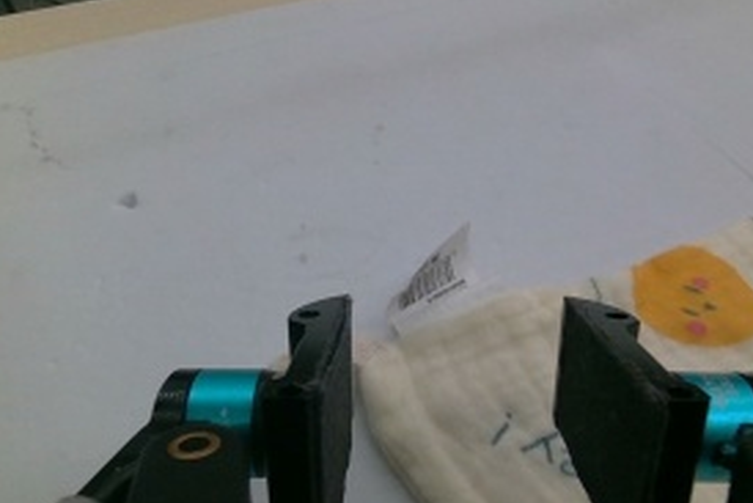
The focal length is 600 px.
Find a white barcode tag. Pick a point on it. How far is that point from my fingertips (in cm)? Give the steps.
Where the fingertips would meet: pixel (449, 358), depth ≈ 11.4 cm
White barcode tag: pixel (443, 276), depth ≈ 16.9 cm
Ahead = object depth − fingertip depth = 16.9 − 11.4 = 5.5 cm
Right of the fingertips ≈ 0.3 cm
Down from the fingertips ≈ -2.0 cm
Straight-line distance = √(ahead² + right² + down²) = √(5.5² + 0.3² + (-2.0)²) = 5.9 cm
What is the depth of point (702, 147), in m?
0.206
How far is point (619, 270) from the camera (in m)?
0.173
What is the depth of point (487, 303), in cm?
16.4
